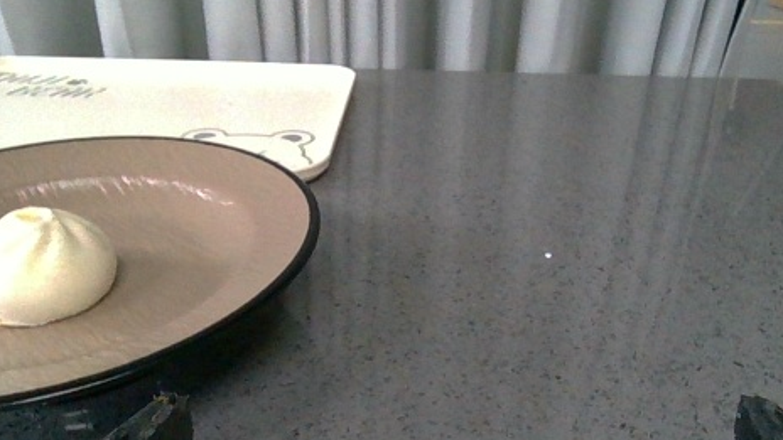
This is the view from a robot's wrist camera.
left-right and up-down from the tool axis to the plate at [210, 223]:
Left 0.10 m, down 0.08 m.
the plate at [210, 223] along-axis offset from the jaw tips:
0.22 m.
